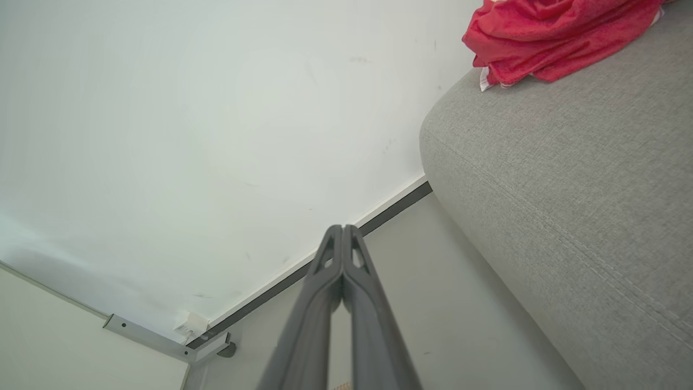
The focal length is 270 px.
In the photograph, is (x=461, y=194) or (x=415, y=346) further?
(x=415, y=346)

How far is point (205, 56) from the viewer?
0.57 meters

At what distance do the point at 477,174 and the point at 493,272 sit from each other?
336 millimetres

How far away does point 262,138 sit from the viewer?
0.68 meters

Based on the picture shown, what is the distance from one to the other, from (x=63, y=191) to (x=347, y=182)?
2.563 ft

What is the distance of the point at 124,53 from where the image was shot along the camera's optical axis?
544 mm

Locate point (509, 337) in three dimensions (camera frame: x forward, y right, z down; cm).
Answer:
(45.6, 28.7, 21.1)

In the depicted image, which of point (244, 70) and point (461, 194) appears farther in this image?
point (244, 70)

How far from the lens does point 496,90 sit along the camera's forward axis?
12.63 inches

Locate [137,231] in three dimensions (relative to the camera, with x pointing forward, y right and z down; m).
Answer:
(0.789, -0.631, 0.043)

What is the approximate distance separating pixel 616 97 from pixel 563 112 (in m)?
0.04

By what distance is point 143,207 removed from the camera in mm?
749

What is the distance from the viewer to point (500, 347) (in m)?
0.45

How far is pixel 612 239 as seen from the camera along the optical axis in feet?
0.56

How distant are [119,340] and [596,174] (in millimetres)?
1145

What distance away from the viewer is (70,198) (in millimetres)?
704

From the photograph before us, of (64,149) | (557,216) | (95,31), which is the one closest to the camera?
(557,216)

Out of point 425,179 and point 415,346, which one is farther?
point 425,179

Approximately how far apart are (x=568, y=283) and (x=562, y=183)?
80mm

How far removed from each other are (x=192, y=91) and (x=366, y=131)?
425mm

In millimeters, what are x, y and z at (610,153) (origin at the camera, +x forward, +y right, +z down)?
(189, 198, -48)

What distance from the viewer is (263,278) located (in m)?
0.96

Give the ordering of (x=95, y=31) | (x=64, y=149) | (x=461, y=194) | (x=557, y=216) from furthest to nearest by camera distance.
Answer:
(x=64, y=149) → (x=95, y=31) → (x=461, y=194) → (x=557, y=216)
